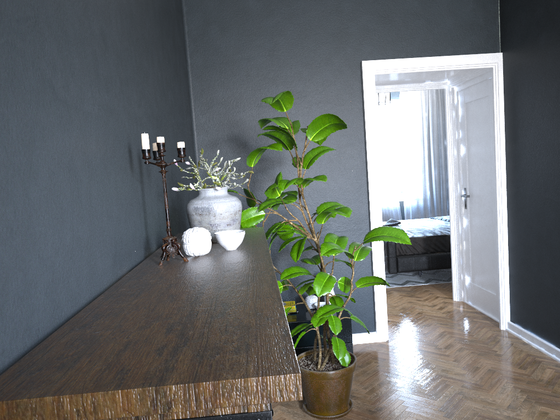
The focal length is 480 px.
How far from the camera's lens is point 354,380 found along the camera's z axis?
10.9 ft

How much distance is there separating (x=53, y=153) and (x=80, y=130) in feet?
0.64

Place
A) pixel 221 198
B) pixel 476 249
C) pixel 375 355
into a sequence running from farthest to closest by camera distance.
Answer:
1. pixel 476 249
2. pixel 375 355
3. pixel 221 198

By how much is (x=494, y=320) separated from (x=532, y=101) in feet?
6.37

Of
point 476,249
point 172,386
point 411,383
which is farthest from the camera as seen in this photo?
point 476,249

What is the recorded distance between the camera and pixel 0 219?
2.66 feet

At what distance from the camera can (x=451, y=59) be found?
12.6ft

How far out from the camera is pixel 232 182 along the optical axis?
3864 mm

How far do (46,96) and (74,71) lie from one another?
21cm

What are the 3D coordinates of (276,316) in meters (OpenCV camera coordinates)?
(-0.01, 0.19, 0.94)

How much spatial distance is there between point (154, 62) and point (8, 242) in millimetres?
1727

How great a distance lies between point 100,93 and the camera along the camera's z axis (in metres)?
1.43

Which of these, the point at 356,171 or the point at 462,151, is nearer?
the point at 356,171

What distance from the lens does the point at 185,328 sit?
0.91 metres

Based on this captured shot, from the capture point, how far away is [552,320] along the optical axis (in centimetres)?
348

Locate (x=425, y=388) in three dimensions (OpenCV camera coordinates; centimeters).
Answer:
(94, 110, 313)

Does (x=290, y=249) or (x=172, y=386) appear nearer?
(x=172, y=386)

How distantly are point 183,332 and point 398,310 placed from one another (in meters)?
4.26

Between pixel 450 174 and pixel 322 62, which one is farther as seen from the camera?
pixel 450 174

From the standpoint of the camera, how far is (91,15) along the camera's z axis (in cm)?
140

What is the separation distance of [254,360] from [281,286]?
7.20 ft

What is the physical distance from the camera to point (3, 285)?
2.64 feet

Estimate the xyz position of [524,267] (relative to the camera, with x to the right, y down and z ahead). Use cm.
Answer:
(191, 39, 379)
